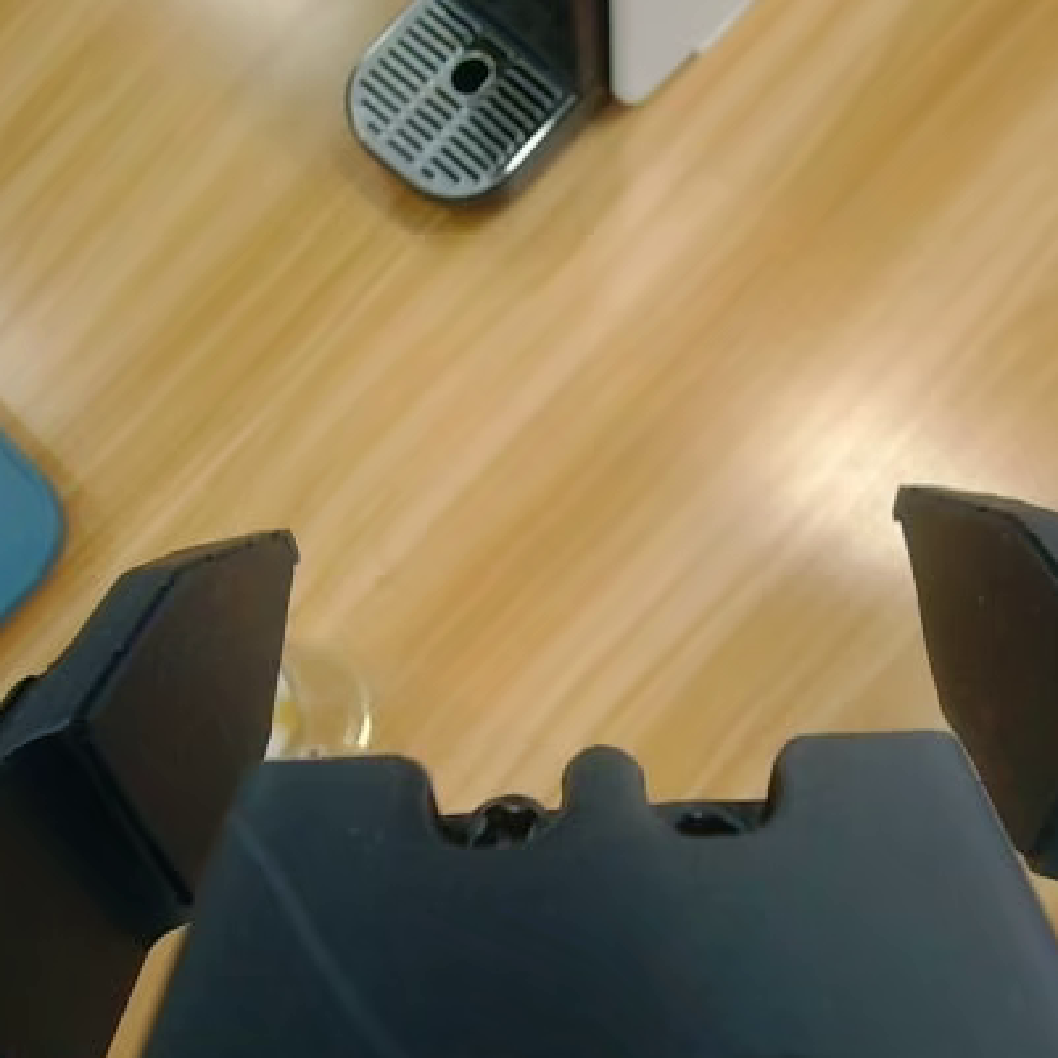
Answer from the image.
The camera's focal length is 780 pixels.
- How far should the jaws open to grab the drip tray at 452,109? Give it in mm. Just the number.
= 85
- Let me know the depth of the drip tray at 452,109. Give it in mm. Just the number.
= 328
